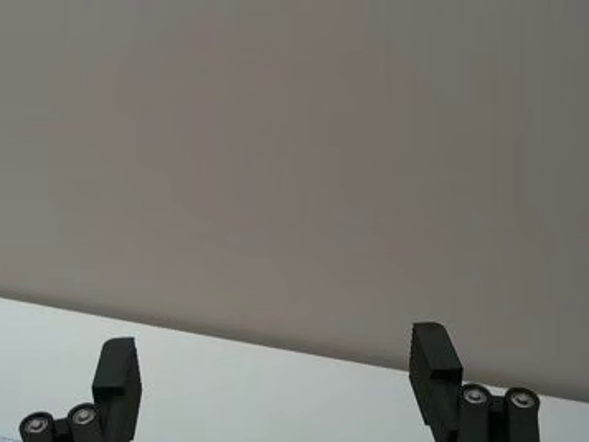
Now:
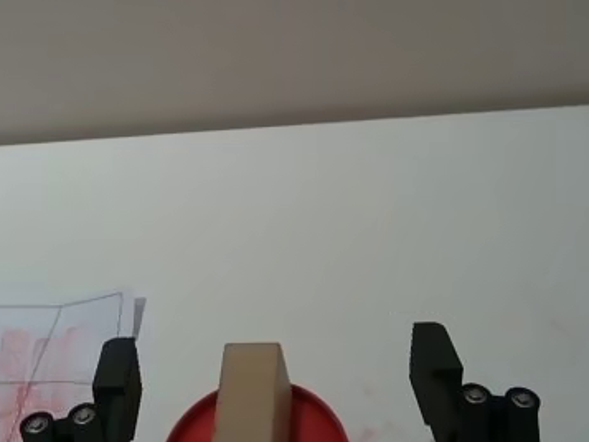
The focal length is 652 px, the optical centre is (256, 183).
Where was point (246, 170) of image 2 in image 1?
[376, 402]
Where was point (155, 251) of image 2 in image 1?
out of view
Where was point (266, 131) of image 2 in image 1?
[393, 370]
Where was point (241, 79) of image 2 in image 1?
[381, 323]
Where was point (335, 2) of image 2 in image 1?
[475, 284]
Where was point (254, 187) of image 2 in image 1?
[383, 418]
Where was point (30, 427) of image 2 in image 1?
on the gripper
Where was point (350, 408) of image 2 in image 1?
out of view
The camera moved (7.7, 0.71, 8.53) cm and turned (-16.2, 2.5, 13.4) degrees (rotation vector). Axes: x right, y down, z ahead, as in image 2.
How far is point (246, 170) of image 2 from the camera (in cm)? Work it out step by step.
Match in image 1: (376, 402)
Lens distortion: small
Without the rotation = (376, 402) rotated by (16.2, -2.5, -13.4) degrees = (366, 182)
Shift in x = 366 − 246 = 120 px
Pixels from centre = 366 − 256 = 110 px
Depth = (focal length × move right − pixels from centre × move ahead) ÷ shift = (652 × 7.7 − 110 × 8.53) ÷ 120 = (5020.4 − 938.3) ÷ 120 = 4082.1 ÷ 120 = 34.0 cm
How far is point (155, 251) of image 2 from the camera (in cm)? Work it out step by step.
Match in image 1: out of view, so can't triangulate
Estimated depth ≈ 30.9 cm
